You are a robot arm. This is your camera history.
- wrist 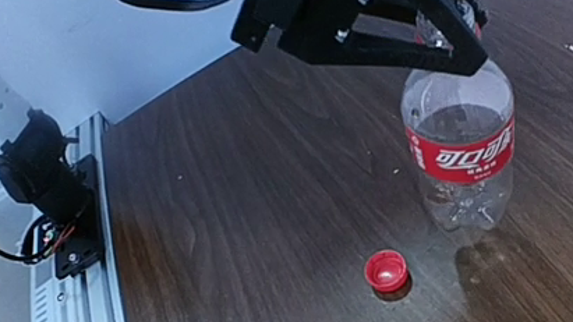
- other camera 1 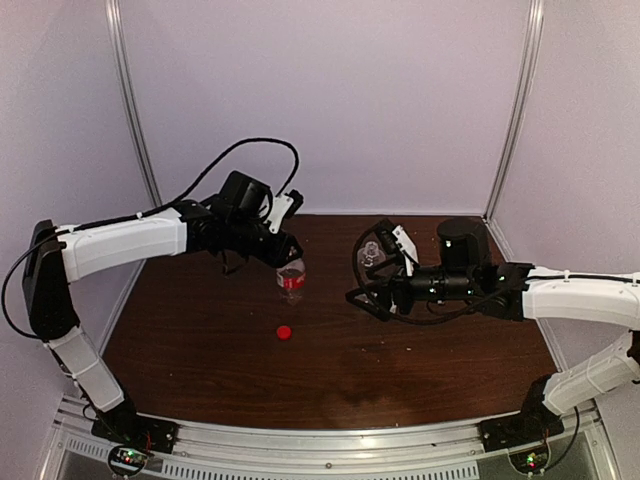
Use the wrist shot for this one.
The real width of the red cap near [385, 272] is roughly 3.2 centimeters.
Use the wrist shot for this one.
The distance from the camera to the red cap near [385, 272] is 33.9 centimeters.
